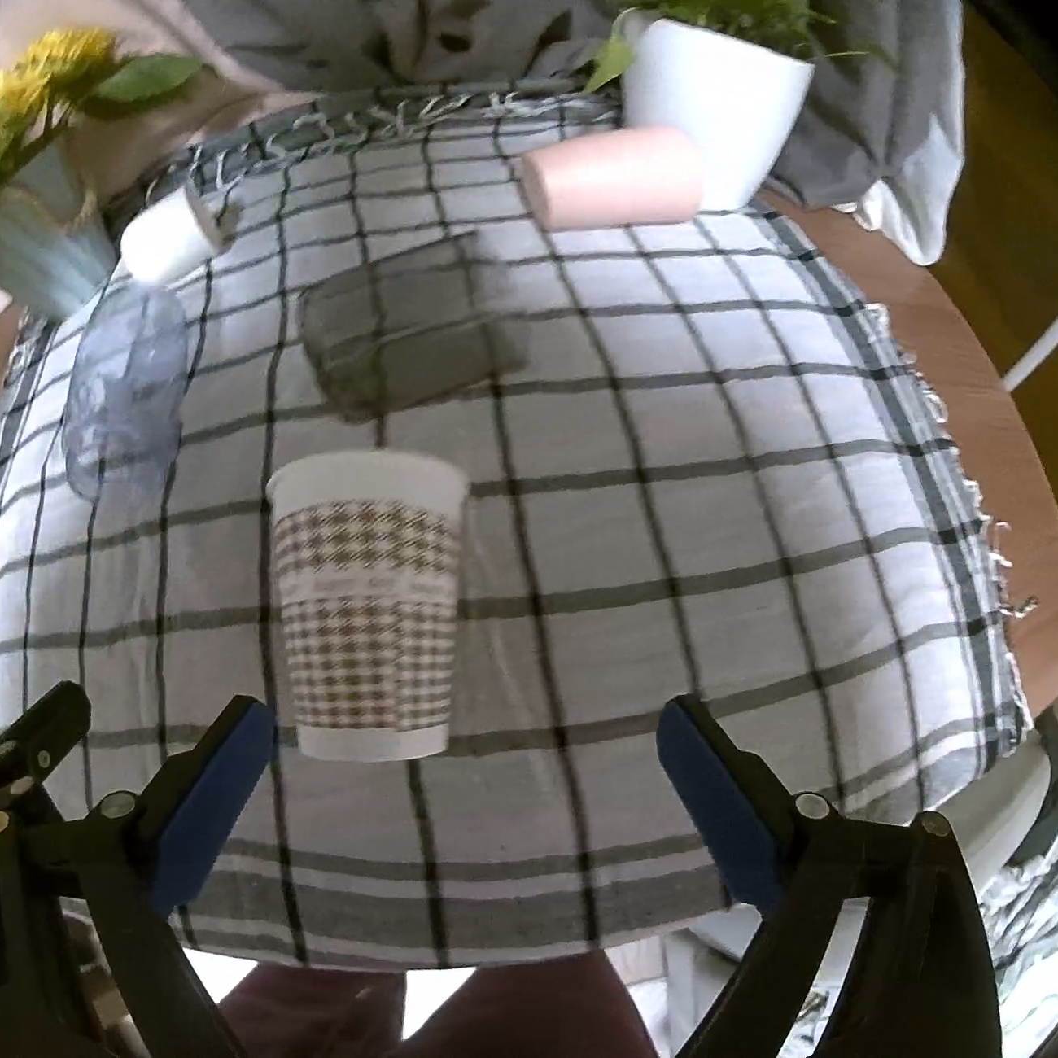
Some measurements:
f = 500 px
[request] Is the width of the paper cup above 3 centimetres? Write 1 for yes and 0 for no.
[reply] 1
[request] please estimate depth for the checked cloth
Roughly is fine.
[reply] 20 centimetres.
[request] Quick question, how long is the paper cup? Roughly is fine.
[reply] 10 centimetres.
